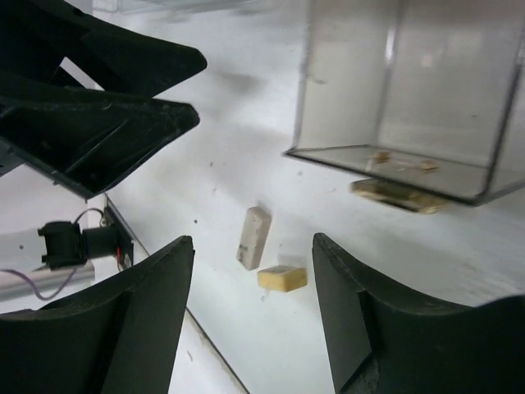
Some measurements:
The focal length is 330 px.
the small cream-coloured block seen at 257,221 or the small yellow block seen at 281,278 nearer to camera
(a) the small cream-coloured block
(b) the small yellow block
(b) the small yellow block
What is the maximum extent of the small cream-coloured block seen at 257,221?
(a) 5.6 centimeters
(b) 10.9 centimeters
(a) 5.6 centimeters
